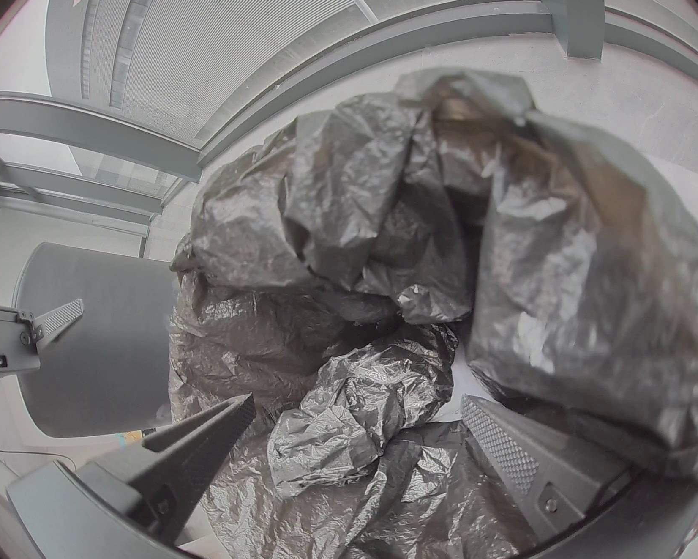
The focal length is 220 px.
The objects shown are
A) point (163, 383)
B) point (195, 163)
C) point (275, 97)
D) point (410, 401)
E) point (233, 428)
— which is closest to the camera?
point (233, 428)

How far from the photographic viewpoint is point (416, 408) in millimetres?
125

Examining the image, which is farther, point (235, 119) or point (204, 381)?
point (235, 119)

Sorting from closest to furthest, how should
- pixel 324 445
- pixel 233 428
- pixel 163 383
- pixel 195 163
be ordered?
pixel 233 428 → pixel 324 445 → pixel 163 383 → pixel 195 163

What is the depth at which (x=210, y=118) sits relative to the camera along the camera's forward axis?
68.5 centimetres

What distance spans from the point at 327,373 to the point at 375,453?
2.46 inches

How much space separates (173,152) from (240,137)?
486 millimetres

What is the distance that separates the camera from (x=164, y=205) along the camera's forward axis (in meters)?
1.68

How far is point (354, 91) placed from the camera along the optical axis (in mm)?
388

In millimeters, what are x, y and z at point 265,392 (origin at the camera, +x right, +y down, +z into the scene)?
(-61, 81, 142)

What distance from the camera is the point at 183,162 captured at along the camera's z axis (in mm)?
879

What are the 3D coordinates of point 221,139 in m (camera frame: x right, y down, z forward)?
(-0.519, -0.573, 0.732)

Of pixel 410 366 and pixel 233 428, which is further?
pixel 410 366

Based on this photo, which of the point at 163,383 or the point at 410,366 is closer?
the point at 410,366

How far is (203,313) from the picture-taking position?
0.342 ft

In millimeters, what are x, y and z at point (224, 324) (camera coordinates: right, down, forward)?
(-69, 24, 111)

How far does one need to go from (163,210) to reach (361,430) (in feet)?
8.40

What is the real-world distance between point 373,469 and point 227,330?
0.12 meters

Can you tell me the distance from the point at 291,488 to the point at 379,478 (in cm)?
5.7

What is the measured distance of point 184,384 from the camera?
11.1 cm

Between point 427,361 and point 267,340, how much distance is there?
0.334ft

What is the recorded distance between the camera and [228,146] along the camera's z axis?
767 millimetres

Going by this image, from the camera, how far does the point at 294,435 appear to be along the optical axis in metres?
0.12
